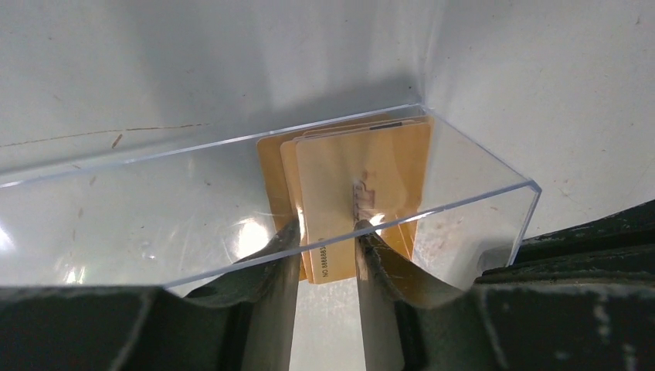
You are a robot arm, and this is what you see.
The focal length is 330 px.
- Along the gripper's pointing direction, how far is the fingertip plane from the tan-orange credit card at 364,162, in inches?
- 0.7 inches
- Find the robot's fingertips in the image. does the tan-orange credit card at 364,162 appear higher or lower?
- higher
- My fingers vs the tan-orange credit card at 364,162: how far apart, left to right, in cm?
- right 1.7 centimeters
